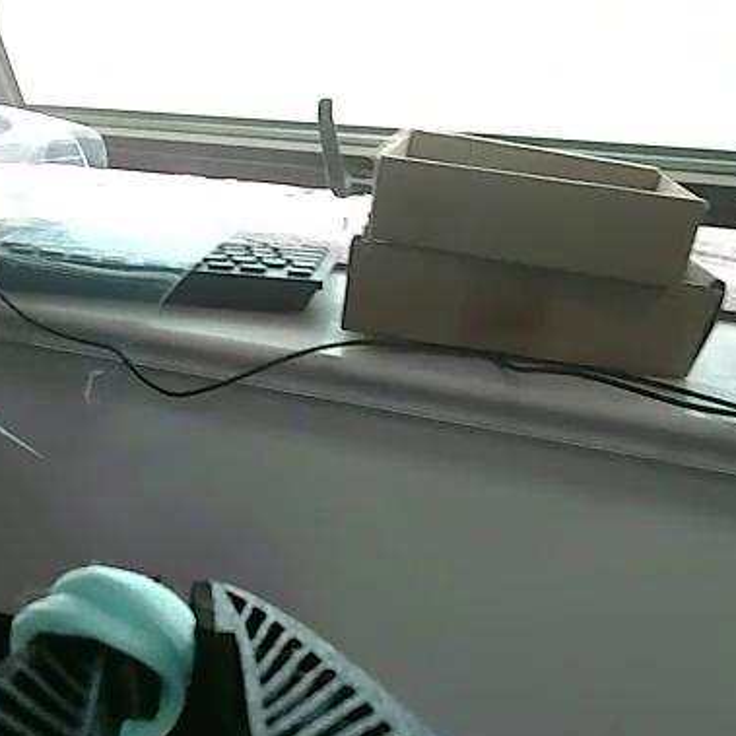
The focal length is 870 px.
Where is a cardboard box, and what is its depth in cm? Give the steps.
Pixel: (468, 195)
Edge pixels: (376, 181), (694, 232)
Size in pixels = √((694 - 376)² + (232 - 181)²) = 322 px
Real size ≈ 15.3 cm
Depth = focal length · real size / size in pixels = 870 · 15.3 / 322 = 41.3 cm
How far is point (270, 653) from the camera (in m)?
0.114
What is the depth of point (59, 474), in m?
0.556
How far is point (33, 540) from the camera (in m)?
0.589
